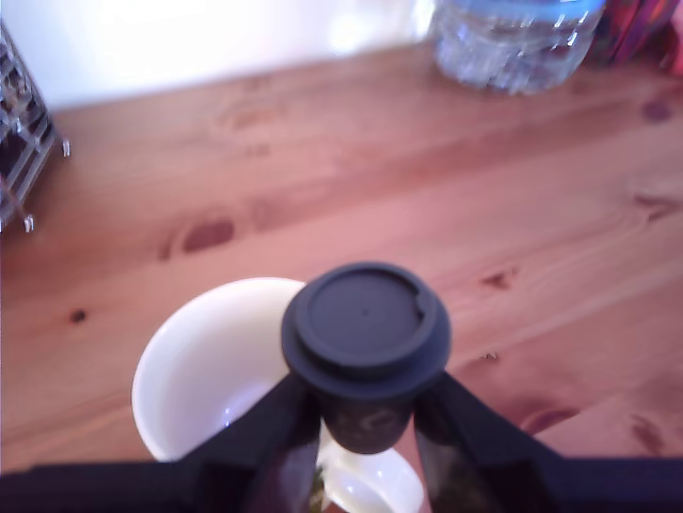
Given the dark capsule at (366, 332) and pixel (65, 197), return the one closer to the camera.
The dark capsule at (366, 332)
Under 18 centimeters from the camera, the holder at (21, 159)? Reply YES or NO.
NO
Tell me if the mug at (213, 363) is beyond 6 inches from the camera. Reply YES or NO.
YES
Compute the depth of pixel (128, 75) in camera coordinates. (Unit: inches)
17.6 inches
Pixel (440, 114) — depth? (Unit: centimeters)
43.5 centimeters
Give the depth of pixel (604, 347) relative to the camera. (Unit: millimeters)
269 millimeters
